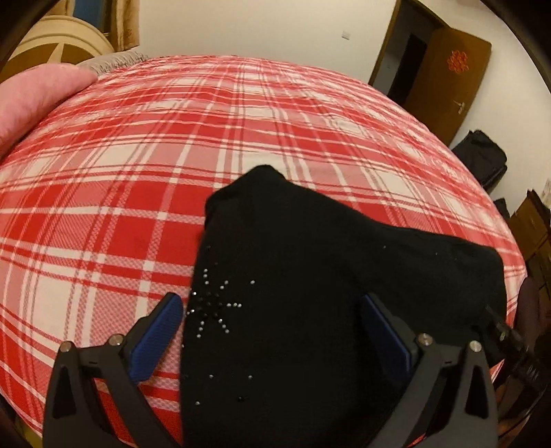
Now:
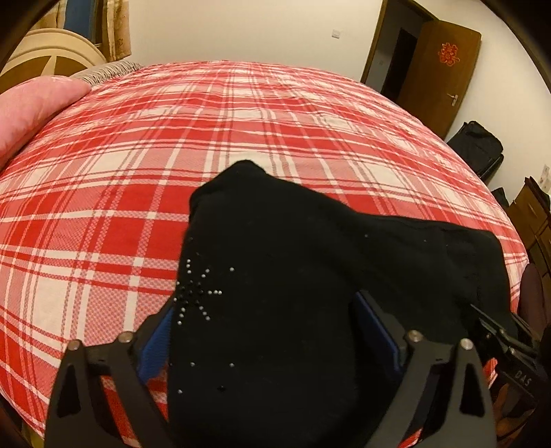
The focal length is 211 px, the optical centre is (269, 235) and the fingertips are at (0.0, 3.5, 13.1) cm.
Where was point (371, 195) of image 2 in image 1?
[383, 204]
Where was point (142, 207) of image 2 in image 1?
[152, 207]
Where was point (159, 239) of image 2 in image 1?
[171, 242]
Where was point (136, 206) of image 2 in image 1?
[146, 204]
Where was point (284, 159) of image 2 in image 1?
[298, 162]
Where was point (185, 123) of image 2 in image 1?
[195, 118]
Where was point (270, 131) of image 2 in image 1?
[283, 132]
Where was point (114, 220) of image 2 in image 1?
[121, 219]
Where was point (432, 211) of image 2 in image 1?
[439, 222]
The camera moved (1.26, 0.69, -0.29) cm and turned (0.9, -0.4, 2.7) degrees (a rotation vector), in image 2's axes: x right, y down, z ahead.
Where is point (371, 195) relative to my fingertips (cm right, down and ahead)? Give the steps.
Same point in image 1: (383, 204)
Lens distortion: too large to triangulate
Depth by eye ≈ 20.5 cm
Right of the camera ≈ 11.0 cm
Down from the camera ≈ -4.3 cm
Offset = (right, down, depth) − fingertips = (11.0, -4.3, 20.5) − (0.0, 3.5, 13.1) = (11.0, -7.8, 7.4) cm
Between the fingers? no
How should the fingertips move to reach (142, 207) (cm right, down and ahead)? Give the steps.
Same point in image 1: (152, 207)
Lens distortion: too large to triangulate
Depth by eye ≈ 14.9 cm
Right of the camera ≈ -10.3 cm
Down from the camera ≈ -2.2 cm
Offset = (right, down, depth) − fingertips = (-10.3, -2.2, 14.9) − (0.0, 3.5, 13.1) = (-10.3, -5.7, 1.8) cm
Between the fingers? no
